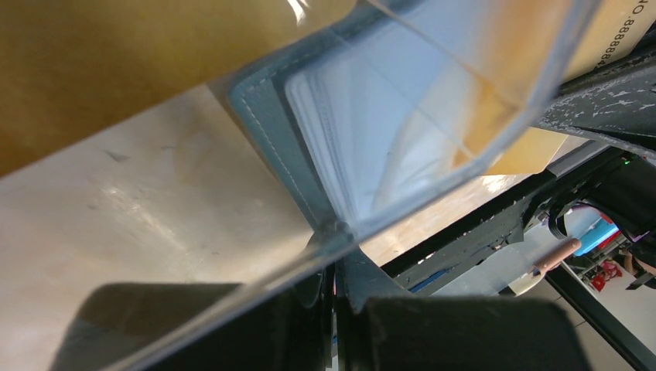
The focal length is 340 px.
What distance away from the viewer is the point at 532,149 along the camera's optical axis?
5.57 inches

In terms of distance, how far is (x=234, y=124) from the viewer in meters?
0.090

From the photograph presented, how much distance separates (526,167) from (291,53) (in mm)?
122

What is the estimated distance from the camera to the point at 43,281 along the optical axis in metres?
0.097

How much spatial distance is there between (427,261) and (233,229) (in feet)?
0.678

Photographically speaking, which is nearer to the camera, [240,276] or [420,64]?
[420,64]

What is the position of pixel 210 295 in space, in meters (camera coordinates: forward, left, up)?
(0.034, 0.012, -0.011)

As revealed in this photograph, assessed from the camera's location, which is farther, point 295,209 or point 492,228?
point 492,228

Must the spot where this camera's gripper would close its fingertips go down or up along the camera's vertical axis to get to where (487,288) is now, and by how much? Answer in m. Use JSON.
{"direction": "down", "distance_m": 0.168}

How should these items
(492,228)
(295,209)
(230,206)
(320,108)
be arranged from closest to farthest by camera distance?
(320,108) → (230,206) → (295,209) → (492,228)

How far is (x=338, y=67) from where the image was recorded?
0.086m

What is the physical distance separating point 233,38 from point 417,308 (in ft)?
0.224

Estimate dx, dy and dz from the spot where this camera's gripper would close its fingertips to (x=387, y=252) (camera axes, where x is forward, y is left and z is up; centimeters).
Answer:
(7.4, -3.6, -2.5)

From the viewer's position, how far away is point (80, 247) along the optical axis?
0.311 ft

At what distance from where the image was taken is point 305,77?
0.085 metres

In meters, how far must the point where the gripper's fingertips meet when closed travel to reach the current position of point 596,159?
0.299

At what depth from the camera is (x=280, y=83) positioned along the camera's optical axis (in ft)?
0.275

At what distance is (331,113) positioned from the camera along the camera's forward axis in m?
0.095

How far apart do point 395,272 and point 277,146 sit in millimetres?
201

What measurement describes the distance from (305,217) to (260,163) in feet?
0.133

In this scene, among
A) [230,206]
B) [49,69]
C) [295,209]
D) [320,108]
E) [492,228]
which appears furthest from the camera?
[492,228]

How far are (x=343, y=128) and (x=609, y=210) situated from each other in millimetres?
354

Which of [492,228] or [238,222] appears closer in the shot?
[238,222]

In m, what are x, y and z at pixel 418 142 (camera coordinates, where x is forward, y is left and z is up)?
(0.121, -0.031, 0.016)

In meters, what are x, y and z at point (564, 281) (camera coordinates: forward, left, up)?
(3.706, -2.587, -1.078)

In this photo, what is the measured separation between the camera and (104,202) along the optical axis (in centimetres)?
8.8

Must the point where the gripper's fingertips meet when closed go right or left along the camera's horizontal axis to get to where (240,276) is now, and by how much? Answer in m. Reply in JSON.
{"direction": "left", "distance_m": 0.042}
